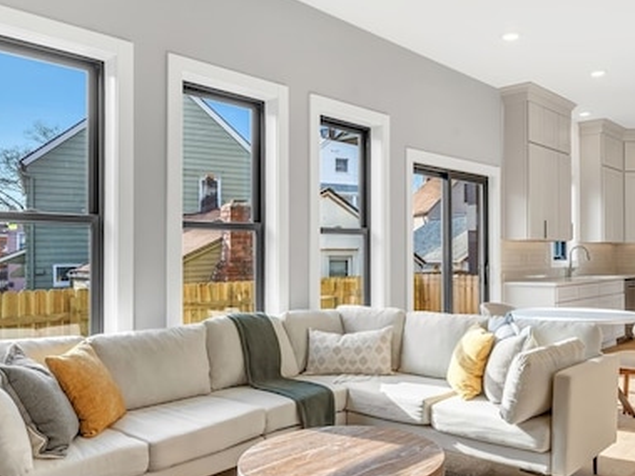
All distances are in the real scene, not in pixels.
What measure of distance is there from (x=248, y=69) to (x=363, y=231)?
1.64 m

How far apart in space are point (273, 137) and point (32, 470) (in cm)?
263

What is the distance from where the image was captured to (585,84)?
6092 mm

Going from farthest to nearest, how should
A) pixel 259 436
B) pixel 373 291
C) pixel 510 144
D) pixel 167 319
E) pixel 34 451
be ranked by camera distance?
pixel 510 144, pixel 373 291, pixel 167 319, pixel 259 436, pixel 34 451

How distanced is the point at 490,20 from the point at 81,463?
4.01 metres

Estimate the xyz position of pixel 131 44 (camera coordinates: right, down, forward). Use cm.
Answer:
(-103, -109, 361)

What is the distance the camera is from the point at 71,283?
3.55 meters

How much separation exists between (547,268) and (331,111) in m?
3.95

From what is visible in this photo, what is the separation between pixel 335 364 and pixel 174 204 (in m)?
1.41

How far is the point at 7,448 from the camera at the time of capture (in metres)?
2.33

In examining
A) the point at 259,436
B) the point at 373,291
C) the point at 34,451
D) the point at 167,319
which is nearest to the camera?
the point at 34,451

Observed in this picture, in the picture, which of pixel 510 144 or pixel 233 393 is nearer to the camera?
pixel 233 393

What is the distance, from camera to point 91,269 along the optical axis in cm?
358

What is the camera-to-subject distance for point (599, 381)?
2935 mm

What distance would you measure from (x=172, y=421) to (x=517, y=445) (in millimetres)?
1658

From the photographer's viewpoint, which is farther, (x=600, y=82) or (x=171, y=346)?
(x=600, y=82)

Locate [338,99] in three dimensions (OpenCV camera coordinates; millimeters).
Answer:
(175, -1079, 4745)

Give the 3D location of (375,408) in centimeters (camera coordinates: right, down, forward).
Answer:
(34, 99, 345)

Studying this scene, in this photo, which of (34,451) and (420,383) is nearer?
(34,451)

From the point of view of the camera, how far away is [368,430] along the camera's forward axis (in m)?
2.59

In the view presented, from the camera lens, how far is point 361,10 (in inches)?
179

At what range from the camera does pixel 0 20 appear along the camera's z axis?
3.17 metres

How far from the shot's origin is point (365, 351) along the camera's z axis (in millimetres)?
3924
